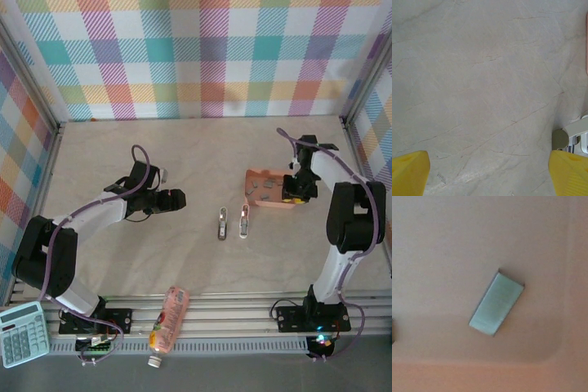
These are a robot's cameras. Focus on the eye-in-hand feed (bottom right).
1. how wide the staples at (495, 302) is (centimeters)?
1.2 cm.
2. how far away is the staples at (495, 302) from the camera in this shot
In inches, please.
4.6 in.
